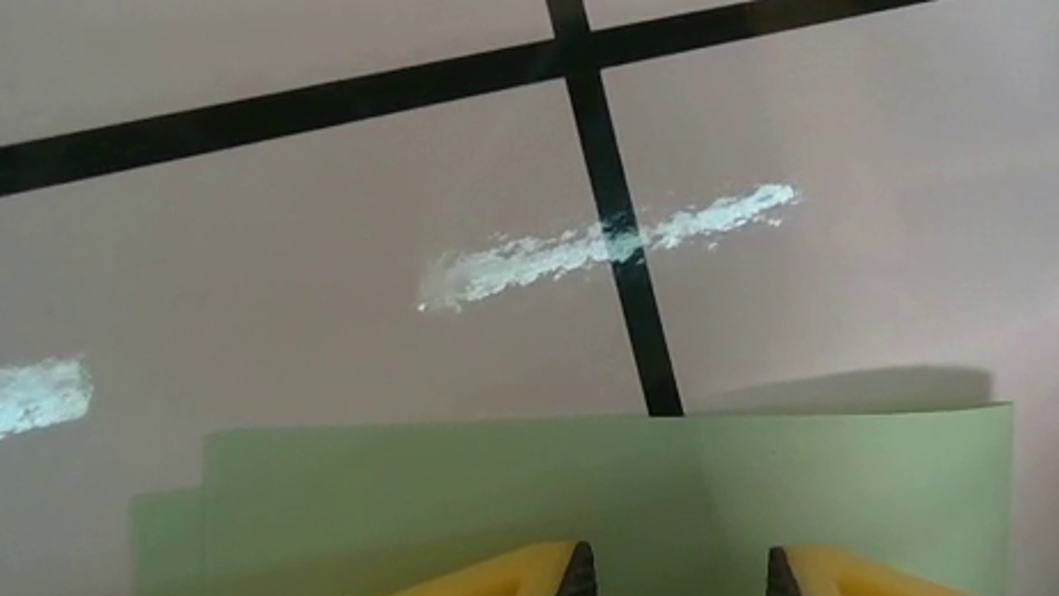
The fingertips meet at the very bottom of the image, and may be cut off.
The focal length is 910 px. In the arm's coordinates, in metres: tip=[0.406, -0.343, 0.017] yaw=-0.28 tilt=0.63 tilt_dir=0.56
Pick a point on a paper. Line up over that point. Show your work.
Paper: at (317, 523)
Where the gripper would land: (658, 568)
Gap right in the picture ≈ -0.035 m
Gap up in the picture ≈ 0.009 m
Picture right, in the arm's axes = (cos(yaw), sin(yaw)) = (cos(-0.28), sin(-0.28)) = (0.961, -0.276)
Picture up, in the arm's axes = (-sin(yaw), cos(yaw)) = (0.276, 0.961)
Move = gap right * picture right + gap up * picture up = -0.035 * (0.961, -0.276) + 0.009 * (0.276, 0.961) = (-0.031, 0.018) m
Goal = tip + move = (0.406, -0.343) + (-0.031, 0.018) = (0.375, -0.325) m
Distance to move = sqrt((-0.031)^2 + 0.018^2) = 0.036 m
Already lined up (within 0.02 m)? 0.036 >= 0.02, so no
